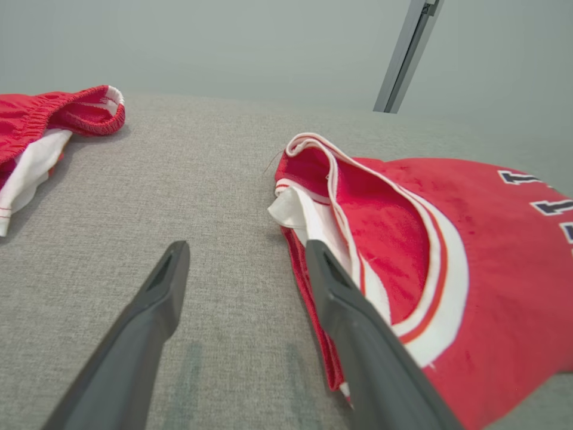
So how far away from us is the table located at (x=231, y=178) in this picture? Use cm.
It's about 23.2 cm away.
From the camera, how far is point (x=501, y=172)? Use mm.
206 mm or so.
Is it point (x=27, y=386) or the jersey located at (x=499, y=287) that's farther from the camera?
The jersey located at (x=499, y=287) is more distant.
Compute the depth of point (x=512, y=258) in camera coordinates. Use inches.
Somewhere near 6.2 in.
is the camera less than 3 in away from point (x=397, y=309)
no
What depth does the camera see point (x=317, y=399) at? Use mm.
I'd say 134 mm.
